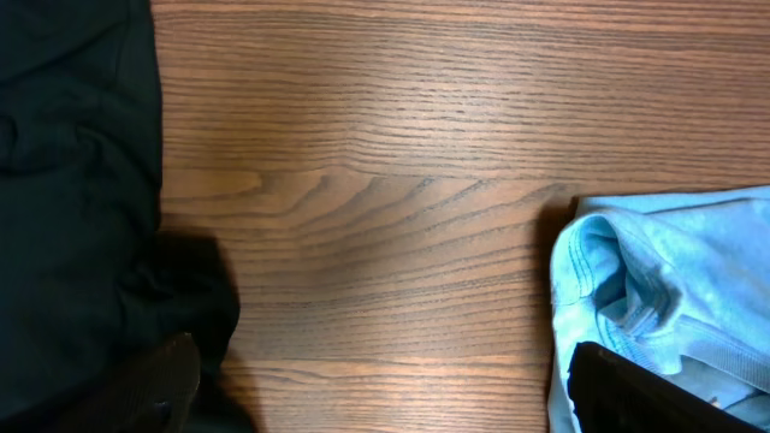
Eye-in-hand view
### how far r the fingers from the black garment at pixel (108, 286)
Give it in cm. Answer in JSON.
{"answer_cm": 18.5}

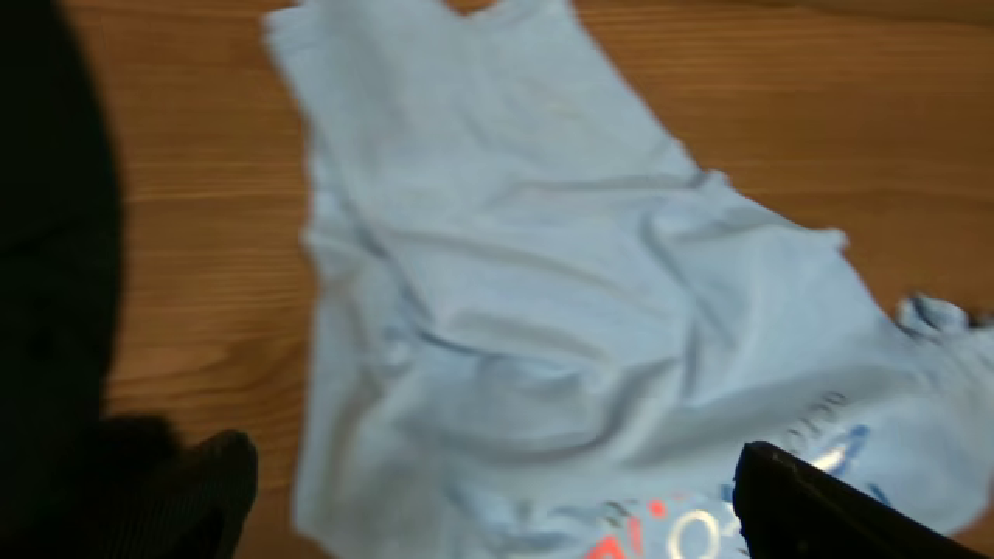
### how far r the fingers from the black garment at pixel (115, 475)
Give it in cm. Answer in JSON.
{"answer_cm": 25.1}

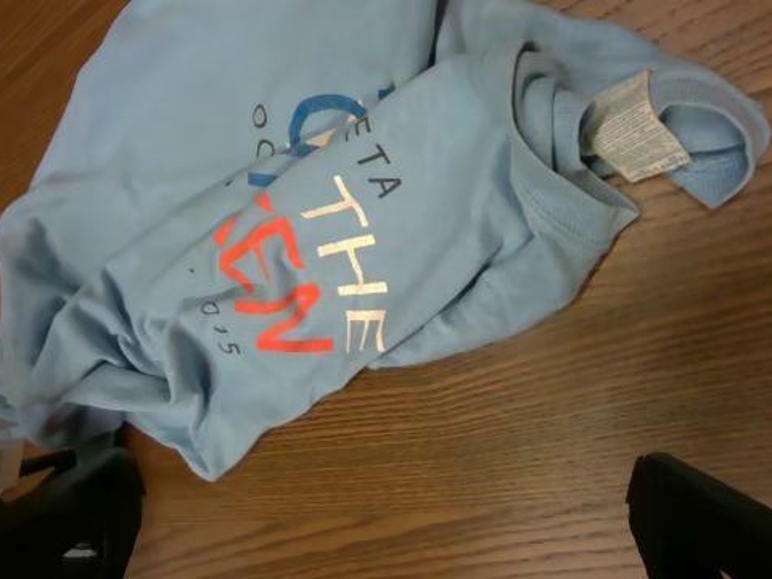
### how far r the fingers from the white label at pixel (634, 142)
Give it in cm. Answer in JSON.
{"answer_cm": 16.9}

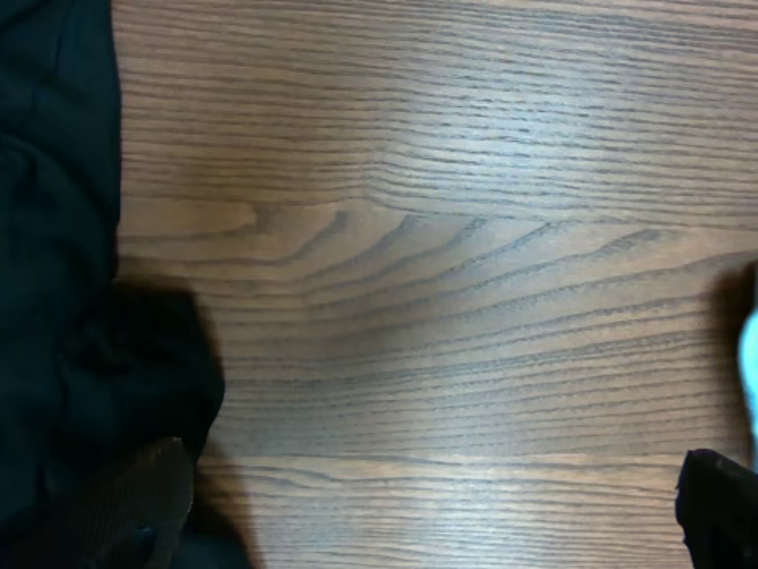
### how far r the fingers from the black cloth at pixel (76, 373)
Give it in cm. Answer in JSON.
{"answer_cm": 17.8}

